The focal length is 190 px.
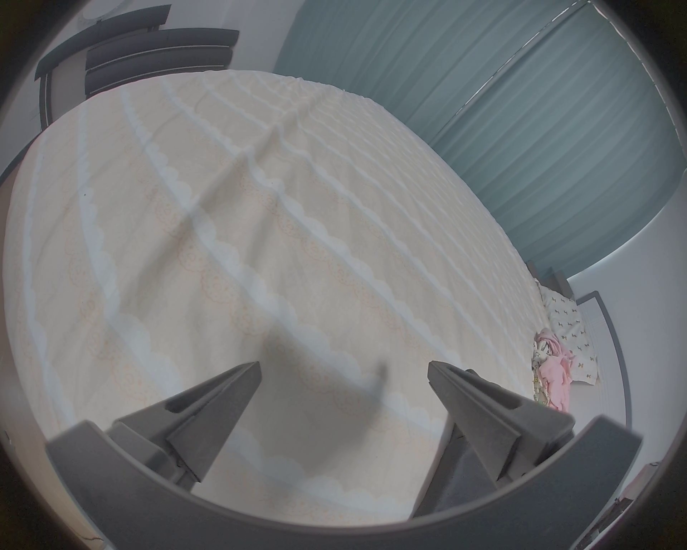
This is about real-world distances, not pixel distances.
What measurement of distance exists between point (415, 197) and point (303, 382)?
0.344m

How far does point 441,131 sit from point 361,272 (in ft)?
4.748

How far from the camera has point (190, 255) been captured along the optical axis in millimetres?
99

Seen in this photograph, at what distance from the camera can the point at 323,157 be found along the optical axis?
0.227 meters

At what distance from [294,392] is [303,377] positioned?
11 millimetres

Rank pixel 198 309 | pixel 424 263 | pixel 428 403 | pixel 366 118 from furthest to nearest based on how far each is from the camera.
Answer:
pixel 366 118
pixel 424 263
pixel 428 403
pixel 198 309

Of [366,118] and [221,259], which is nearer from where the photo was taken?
[221,259]

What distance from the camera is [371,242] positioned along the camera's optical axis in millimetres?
192

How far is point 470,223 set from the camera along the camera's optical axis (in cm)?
46.5

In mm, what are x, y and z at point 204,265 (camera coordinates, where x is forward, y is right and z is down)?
(101, -88, -6)

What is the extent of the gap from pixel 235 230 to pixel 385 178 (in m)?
0.261

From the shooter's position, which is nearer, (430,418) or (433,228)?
(430,418)

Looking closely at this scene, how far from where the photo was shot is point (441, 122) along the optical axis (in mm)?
947

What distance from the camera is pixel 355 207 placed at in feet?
0.673

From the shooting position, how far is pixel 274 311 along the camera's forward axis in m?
0.114

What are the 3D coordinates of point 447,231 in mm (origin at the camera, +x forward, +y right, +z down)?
(324, 201, -85)

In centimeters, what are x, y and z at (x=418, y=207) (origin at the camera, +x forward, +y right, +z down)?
(30.4, 13.5, -11.9)

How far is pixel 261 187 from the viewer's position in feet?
0.490

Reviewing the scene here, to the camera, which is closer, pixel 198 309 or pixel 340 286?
pixel 198 309

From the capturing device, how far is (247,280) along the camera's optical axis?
0.370 ft

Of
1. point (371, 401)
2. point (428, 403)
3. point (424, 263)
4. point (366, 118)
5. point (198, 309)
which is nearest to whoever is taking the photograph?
point (198, 309)

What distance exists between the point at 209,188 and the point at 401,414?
23.6 cm

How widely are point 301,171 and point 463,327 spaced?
27.7 cm
